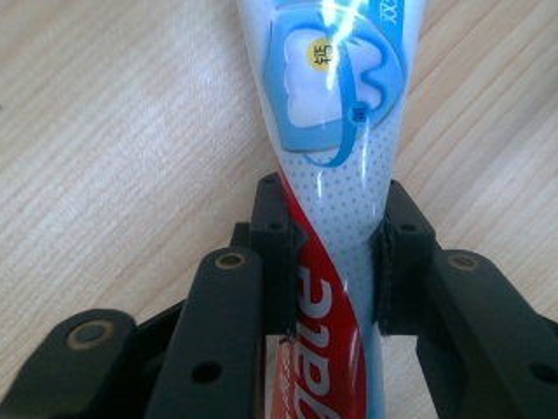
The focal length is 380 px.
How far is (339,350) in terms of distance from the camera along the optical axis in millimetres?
84

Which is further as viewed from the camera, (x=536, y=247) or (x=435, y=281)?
(x=536, y=247)

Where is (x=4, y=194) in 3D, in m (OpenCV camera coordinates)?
(-0.088, -0.005, 0.127)

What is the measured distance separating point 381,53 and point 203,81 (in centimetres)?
7.3

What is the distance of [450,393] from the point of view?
0.215ft

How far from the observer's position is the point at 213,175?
13.2 centimetres

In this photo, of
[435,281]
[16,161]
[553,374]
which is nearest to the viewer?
[553,374]

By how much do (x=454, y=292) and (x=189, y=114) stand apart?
100 mm

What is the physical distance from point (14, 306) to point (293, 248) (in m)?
0.106

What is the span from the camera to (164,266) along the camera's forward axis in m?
0.134

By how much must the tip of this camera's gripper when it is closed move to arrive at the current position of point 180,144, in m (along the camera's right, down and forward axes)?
(-0.044, -0.017, 0.023)

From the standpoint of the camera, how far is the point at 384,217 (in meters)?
0.085

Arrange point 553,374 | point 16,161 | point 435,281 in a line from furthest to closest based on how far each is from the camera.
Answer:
point 16,161, point 435,281, point 553,374

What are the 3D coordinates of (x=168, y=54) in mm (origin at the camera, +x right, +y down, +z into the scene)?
(-36, -51, 126)

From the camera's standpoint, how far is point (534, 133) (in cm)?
14.1

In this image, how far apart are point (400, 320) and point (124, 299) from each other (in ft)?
0.313

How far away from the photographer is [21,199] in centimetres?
12.7

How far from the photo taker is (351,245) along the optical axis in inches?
3.20

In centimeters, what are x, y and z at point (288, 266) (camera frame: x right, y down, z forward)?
(0.2, 1.2, 8.0)

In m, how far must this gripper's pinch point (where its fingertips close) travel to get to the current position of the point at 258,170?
0.033

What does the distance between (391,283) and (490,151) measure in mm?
91

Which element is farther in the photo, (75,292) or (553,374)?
(75,292)

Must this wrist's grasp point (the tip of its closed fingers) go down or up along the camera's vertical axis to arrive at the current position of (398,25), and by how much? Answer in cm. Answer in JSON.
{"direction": "up", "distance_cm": 3.1}

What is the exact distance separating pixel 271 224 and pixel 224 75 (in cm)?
6.9

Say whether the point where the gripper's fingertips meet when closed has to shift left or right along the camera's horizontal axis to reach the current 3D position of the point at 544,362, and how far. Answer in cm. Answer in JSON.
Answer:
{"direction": "right", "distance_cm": 2.5}

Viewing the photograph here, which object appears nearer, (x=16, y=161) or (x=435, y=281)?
(x=435, y=281)

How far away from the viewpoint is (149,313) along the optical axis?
0.135 meters
